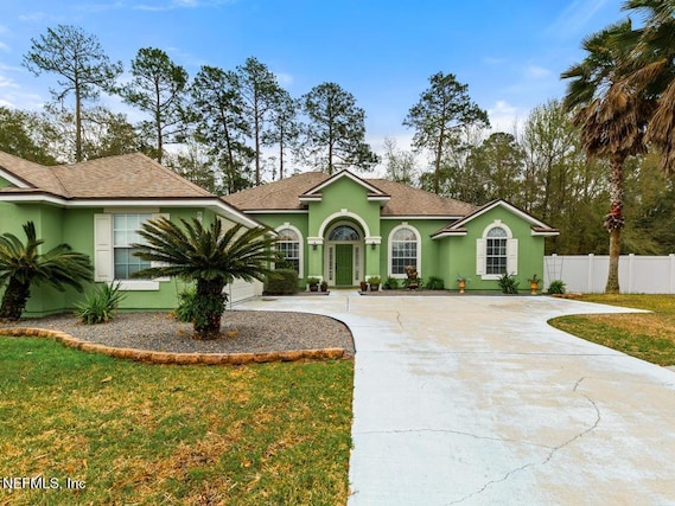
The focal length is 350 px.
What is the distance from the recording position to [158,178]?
10.4 metres

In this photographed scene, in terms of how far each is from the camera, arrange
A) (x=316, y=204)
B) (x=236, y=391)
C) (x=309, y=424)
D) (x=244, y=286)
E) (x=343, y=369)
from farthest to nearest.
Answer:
(x=316, y=204), (x=244, y=286), (x=343, y=369), (x=236, y=391), (x=309, y=424)

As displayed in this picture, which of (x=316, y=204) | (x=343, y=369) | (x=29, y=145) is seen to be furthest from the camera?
(x=29, y=145)

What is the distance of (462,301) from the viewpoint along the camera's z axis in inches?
499

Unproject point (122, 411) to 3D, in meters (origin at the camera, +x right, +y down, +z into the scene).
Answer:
(-2.24, 1.66, 3.61)

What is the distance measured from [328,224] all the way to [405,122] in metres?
14.2

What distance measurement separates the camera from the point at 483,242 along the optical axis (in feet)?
52.5

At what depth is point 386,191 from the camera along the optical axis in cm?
2017

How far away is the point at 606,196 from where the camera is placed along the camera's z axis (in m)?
22.2

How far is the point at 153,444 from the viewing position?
2.99 meters

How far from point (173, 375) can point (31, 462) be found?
2043mm

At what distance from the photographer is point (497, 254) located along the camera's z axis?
16.1 meters

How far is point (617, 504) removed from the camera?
7.63ft

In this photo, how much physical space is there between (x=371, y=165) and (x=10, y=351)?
2541 cm

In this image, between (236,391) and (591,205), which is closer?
(236,391)

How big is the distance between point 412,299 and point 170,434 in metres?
11.2

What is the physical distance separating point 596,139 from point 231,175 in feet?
71.7

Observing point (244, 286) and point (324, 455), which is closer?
point (324, 455)

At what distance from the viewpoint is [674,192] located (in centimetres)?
2409

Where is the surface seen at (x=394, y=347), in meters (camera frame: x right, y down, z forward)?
(1.00, 1.67, 6.16)

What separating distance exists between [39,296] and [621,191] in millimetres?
21117

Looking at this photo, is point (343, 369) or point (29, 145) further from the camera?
point (29, 145)

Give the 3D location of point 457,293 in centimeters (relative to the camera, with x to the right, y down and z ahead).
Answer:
(527, 177, 1544)
